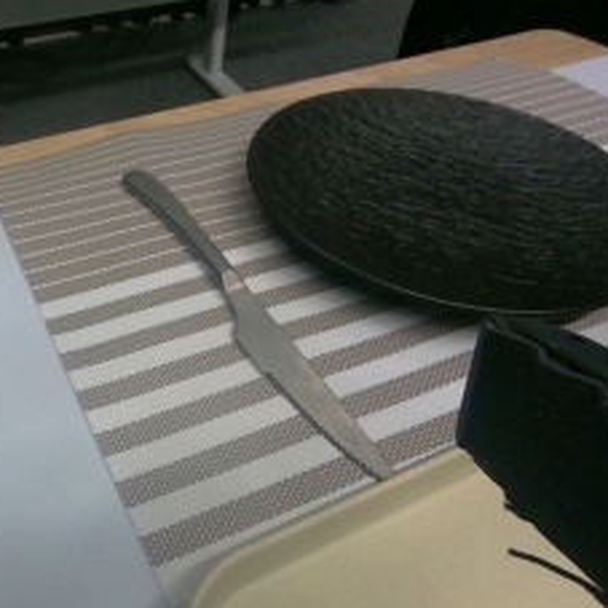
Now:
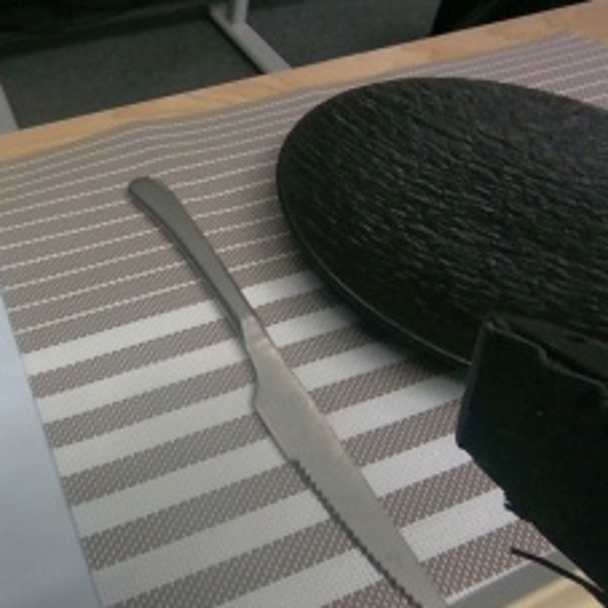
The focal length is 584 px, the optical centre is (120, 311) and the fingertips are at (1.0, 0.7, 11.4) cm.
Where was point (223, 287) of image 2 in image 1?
[206, 250]
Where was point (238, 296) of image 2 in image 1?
[218, 256]
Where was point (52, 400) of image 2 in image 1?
[66, 337]
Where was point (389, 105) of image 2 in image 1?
[341, 110]
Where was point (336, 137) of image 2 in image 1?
[296, 135]
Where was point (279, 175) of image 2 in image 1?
[250, 164]
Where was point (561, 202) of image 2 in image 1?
[484, 181]
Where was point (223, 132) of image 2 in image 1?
[200, 138]
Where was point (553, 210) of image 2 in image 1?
[478, 187]
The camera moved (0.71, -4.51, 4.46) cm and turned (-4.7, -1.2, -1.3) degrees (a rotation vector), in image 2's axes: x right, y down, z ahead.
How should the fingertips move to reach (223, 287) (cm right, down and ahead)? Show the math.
In image 1: (206, 250)
Lens distortion: small
With the camera's turn undone = (206, 250) rotated by (4.7, 1.2, 1.3) degrees = (222, 203)
Disparity in y = 203 − 287 = -84 px
Pixels from centre = 203 − 311 = -108 px
Depth = (focal length × move down − pixels from centre × move ahead) / disparity = (584 × (-4.51) − (-108) × 4.46) / (-84) = (-2633.84 − (-481.68)) / (-84) = -2152.16 / (-84) = 25.6 cm
Right of the camera = (x − centre x) × depth / focal length = (223 − 120) × 25.6 / 584 = 4.5 cm
Down from the camera = (y − centre y) × depth / focal length = (287 − 311) × 25.6 / 584 = -1.1 cm
Offset = (right, down, depth) − fingertips = (4.5, -1.1, 25.6) − (1.0, 0.7, 11.4) = (3.5, -1.8, 14.2) cm
Is that point where the fingertips would close? no
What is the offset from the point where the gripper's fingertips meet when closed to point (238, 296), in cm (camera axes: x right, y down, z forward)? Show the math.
In image 1: (218, 256)
Lens distortion: small
With the camera's turn undone = (218, 256) rotated by (4.7, 1.2, 1.3) degrees = (234, 209)
Disparity in y = 209 − 296 = -87 px
Pixels from centre = 209 − 311 = -102 px
Depth = (focal length × move down − pixels from centre × move ahead) / disparity = (584 × (-4.51) − (-102) × 4.46) / (-87) = (-2633.84 − (-454.92)) / (-87) = -2178.92 / (-87) = 25.0 cm
Right of the camera = (x − centre x) × depth / focal length = (238 − 120) × 25.0 / 584 = 5.1 cm
Down from the camera = (y − centre y) × depth / focal length = (296 − 311) × 25.0 / 584 = -0.6 cm
Offset = (right, down, depth) − fingertips = (5.1, -0.6, 25.0) − (1.0, 0.7, 11.4) = (4.1, -1.3, 13.6) cm
Is that point where the fingertips would close? no
